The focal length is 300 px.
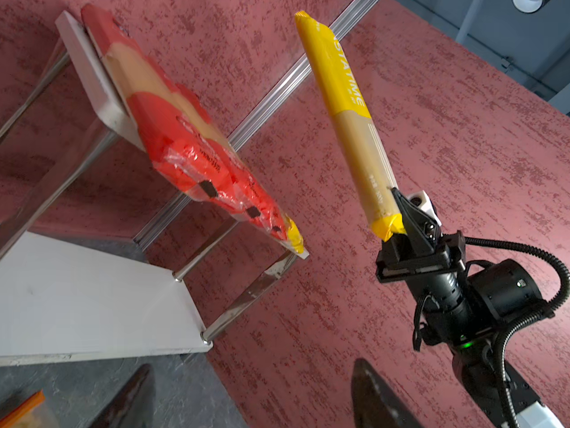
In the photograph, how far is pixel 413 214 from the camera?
399mm

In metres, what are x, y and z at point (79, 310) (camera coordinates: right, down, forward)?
(-0.303, 0.132, 0.420)

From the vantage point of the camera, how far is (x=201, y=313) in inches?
32.13

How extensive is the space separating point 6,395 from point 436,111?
3.033ft

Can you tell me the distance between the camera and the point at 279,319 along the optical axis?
2.526 feet

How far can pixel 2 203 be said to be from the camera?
1.554ft

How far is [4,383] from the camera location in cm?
34.1

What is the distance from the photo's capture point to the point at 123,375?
494 mm

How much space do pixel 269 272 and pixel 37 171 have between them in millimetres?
463

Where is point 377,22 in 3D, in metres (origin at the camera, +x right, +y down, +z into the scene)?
(0.243, -0.478, 0.822)

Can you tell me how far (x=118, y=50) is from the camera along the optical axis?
255 mm

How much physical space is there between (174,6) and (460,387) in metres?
0.863

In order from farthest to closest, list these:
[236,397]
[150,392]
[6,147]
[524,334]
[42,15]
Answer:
[236,397] > [524,334] > [6,147] > [42,15] > [150,392]

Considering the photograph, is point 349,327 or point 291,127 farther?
point 291,127

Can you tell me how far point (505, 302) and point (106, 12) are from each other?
1.890 ft

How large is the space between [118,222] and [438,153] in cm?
80.6

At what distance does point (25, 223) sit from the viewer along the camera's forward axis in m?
0.227

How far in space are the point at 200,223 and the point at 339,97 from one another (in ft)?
1.889

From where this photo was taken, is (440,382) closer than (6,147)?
No

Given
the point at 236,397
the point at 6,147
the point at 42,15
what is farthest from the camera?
the point at 236,397

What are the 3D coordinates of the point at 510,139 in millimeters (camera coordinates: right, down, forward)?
(495, -156, 724)

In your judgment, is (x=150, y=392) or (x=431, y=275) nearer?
(x=150, y=392)

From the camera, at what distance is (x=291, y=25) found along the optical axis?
685 millimetres
